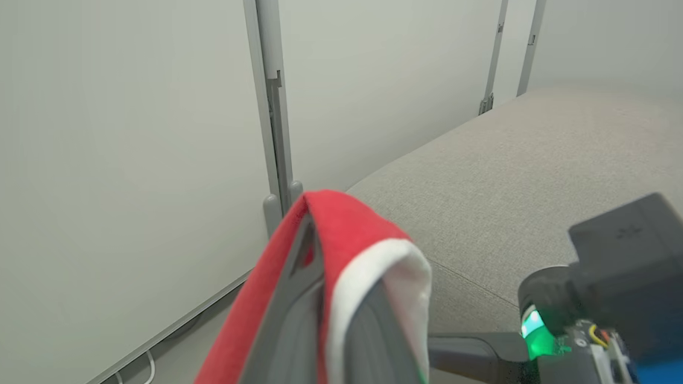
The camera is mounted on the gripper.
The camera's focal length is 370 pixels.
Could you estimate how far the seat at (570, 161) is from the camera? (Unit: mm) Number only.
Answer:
630
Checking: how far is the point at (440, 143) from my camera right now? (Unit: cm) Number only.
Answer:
77.4
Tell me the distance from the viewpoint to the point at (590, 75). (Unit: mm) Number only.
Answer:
1228
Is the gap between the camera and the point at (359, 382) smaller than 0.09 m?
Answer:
yes
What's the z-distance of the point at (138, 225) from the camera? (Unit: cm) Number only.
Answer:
60.6
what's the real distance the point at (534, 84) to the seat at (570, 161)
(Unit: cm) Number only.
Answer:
89.4
